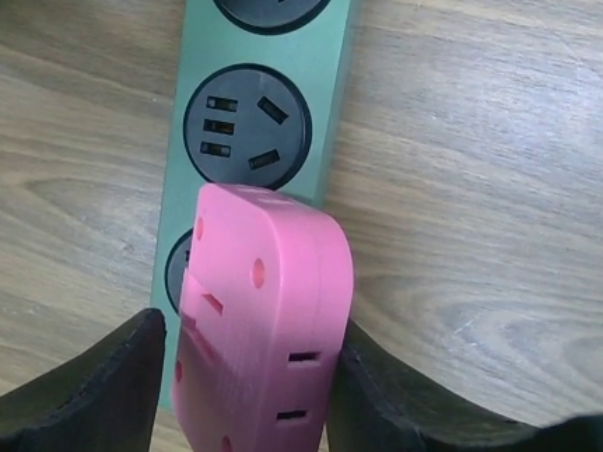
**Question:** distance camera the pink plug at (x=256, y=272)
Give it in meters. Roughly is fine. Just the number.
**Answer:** 0.11

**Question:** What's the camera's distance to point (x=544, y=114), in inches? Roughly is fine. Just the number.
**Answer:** 7

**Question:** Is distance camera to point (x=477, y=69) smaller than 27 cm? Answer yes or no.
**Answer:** yes

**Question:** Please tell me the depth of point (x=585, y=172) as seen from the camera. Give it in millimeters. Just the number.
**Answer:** 176

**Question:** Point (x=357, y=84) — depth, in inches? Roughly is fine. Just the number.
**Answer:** 7

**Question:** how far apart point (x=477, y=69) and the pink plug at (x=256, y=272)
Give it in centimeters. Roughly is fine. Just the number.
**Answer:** 10

